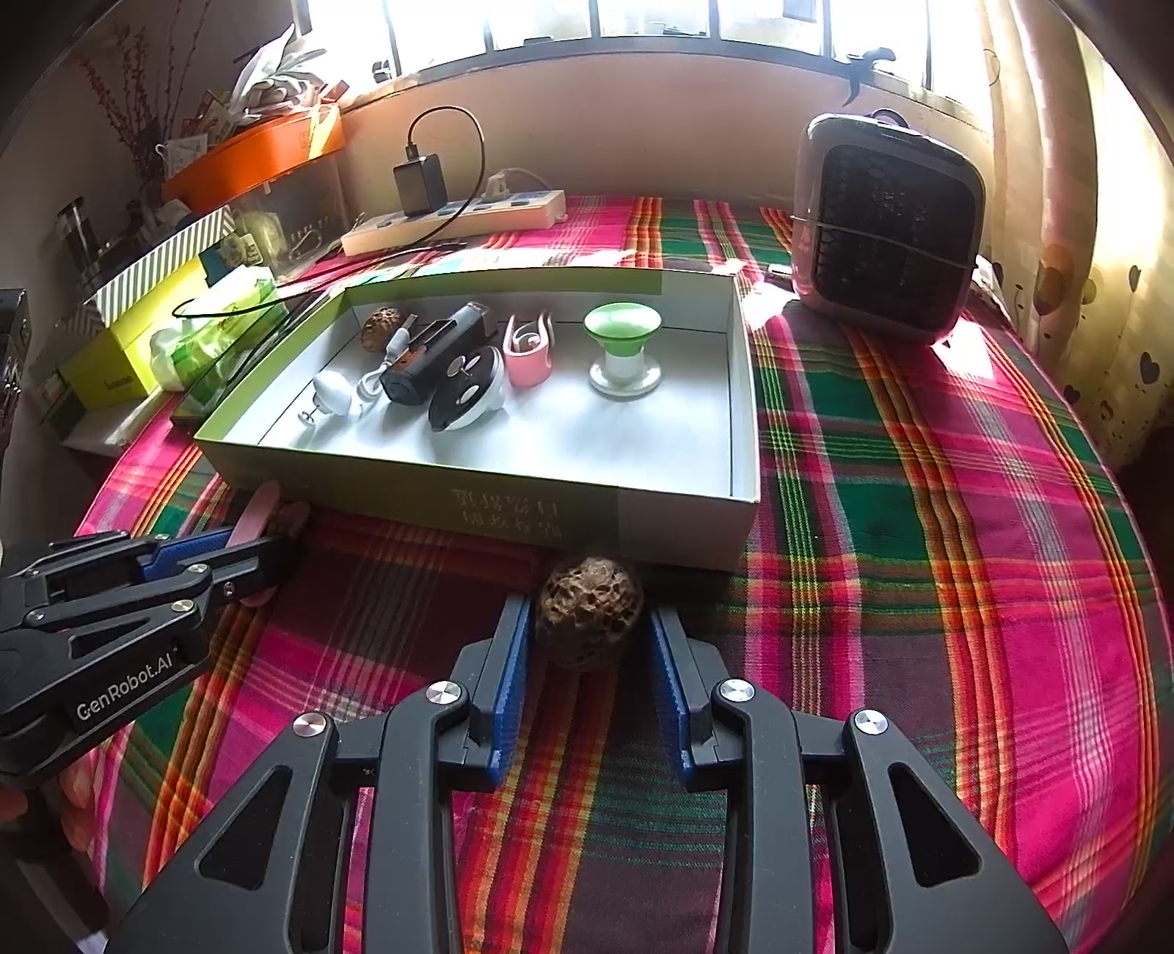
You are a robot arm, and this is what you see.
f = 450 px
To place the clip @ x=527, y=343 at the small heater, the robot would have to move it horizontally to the right in the image.
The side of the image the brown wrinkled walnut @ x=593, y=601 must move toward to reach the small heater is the right.
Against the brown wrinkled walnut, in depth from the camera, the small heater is farther.
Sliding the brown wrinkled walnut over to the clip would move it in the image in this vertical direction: up.
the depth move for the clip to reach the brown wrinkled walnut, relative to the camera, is closer
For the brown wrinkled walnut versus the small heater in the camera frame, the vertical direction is down.
